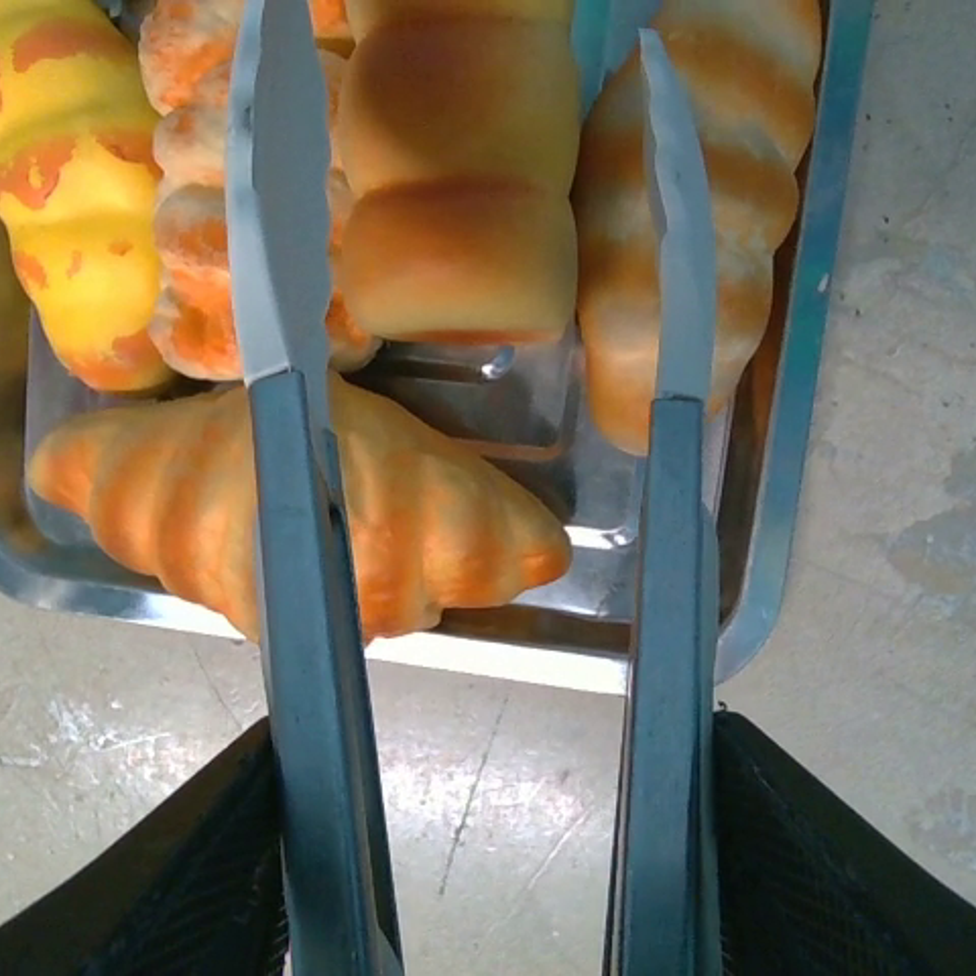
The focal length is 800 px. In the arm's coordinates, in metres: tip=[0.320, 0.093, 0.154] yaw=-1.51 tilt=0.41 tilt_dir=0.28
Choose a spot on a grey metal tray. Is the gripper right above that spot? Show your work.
Grey metal tray: pixel (513, 401)
Spot straight below the gripper: (544, 571)
Offset right in the image ≈ -0.010 m
Offset up in the image ≈ 0.045 m
Image right, in the arm's axes = (cos(yaw), sin(yaw)) = (cos(-1.51), sin(-1.51)) = (0.061, -0.998)
Image up, in the arm's axes = (-sin(yaw), cos(yaw)) = (0.998, 0.061)
Move = offset right × image right + offset up × image up = -0.010 × (0.061, -0.998) + 0.045 × (0.998, 0.061) = (0.044, 0.013) m
Target = tip + move = (0.320, 0.093) + (0.044, 0.013) = (0.364, 0.106) m
Distance to move = √(0.044² + 0.013²) = 0.046 m
Lined up (within 0.02 m)? 0.046 ≥ 0.02, so no
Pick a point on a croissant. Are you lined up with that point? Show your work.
Croissant: pixel (450, 533)
Spot straight below the gripper: (544, 571)
Offset right in the image ≈ -0.022 m
Offset up in the image ≈ 0.011 m
Image right, in the arm's axes = (cos(yaw), sin(yaw)) = (cos(-1.51), sin(-1.51)) = (0.061, -0.998)
Image up, in the arm's axes = (-sin(yaw), cos(yaw)) = (0.998, 0.061)
Move = offset right × image right + offset up × image up = -0.022 × (0.061, -0.998) + 0.011 × (0.998, 0.061) = (0.010, 0.023) m
Target = tip + move = (0.320, 0.093) + (0.010, 0.023) = (0.330, 0.116) m
Distance to move = √(0.010² + 0.023²) = 0.025 m
Lined up (within 0.02 m)? 0.025 ≥ 0.02, so no
